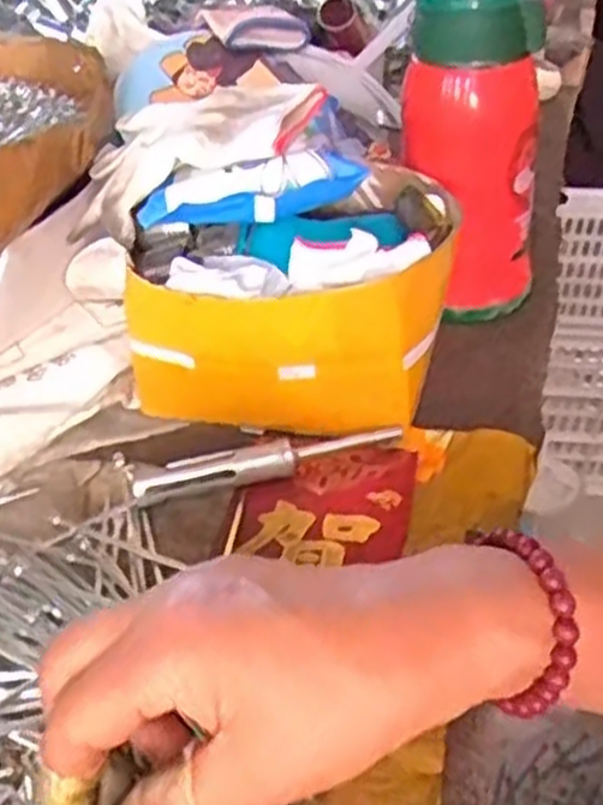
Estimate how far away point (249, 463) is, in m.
0.441
